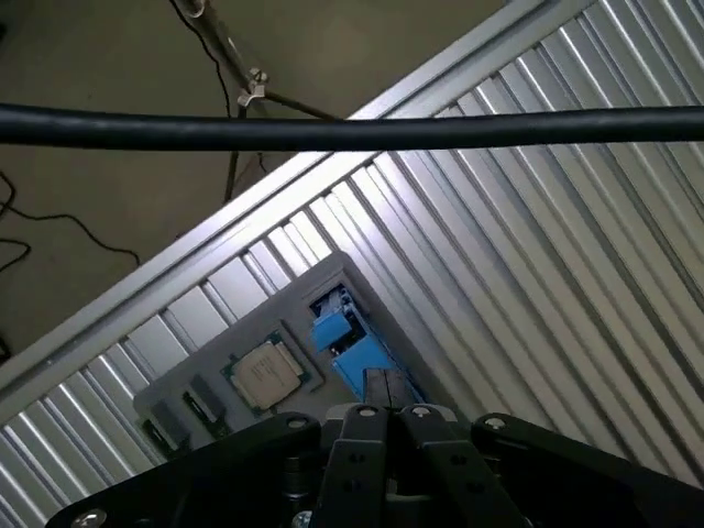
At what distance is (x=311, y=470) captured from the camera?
101 millimetres

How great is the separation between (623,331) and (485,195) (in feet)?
0.522

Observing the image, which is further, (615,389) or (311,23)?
(311,23)

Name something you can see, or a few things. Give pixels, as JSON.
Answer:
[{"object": "black cable", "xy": [331, 131]}]

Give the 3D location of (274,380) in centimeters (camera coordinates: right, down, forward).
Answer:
(-5.7, 8.3, 32.2)

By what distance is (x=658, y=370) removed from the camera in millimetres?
352

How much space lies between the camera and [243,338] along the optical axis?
332 mm

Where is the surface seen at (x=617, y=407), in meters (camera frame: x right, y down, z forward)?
(0.220, 0.115, 0.354)

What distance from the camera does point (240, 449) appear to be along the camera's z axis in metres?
0.094

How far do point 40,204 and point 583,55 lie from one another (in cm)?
130.3

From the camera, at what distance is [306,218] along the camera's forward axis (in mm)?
339

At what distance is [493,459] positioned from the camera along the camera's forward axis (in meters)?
0.104

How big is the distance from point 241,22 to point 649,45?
3.604 ft

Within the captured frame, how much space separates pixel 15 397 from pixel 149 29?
1136 millimetres

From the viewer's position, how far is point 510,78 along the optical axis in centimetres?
33.7

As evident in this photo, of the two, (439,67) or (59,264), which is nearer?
(439,67)

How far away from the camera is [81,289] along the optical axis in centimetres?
115.5
